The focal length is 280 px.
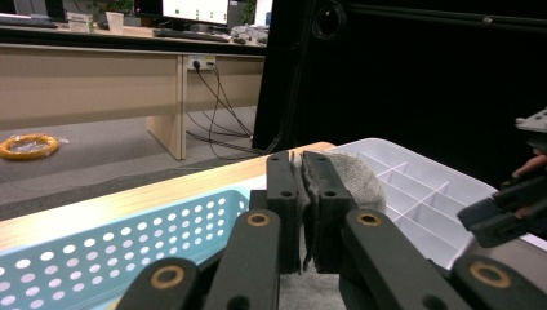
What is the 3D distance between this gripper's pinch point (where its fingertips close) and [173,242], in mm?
244

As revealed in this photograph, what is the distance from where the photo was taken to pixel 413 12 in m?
1.063

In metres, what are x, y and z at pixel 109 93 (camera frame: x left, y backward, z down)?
(0.835, -1.413, -0.313)

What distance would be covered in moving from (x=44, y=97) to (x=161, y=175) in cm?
65.6

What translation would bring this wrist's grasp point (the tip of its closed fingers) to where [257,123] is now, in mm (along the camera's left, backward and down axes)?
(102, -1500, -191)

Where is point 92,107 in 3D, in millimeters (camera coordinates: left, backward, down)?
(912, -1400, -239)

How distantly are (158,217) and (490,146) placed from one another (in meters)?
1.133

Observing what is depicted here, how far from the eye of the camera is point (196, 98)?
1.689 metres

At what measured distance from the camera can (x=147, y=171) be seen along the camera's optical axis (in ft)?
5.408

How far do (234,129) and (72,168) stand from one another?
3.690 feet

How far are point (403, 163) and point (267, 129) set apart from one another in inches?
45.80

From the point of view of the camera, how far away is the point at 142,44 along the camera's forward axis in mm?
1040

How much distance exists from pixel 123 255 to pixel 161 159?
1.618m

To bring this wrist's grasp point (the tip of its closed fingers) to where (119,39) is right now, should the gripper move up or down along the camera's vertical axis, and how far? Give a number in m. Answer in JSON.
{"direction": "up", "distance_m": 0.417}

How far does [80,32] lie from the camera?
914 millimetres

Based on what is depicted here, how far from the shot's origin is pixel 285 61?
143.4cm

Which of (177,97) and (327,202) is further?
(177,97)

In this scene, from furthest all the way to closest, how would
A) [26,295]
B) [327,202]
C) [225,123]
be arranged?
[225,123] > [26,295] > [327,202]

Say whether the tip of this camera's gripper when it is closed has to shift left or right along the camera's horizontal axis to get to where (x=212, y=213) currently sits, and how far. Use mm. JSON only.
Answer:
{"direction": "left", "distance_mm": 81}

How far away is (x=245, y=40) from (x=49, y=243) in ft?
5.684

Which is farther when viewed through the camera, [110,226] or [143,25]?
[143,25]

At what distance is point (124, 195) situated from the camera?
17.57 inches

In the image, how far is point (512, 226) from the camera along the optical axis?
0.868ft

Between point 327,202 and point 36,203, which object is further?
point 36,203

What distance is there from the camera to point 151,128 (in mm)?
2050

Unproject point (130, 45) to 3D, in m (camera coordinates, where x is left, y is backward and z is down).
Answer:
(0.522, -1.019, -0.401)

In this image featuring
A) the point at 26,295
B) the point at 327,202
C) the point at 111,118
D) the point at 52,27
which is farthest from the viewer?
the point at 111,118
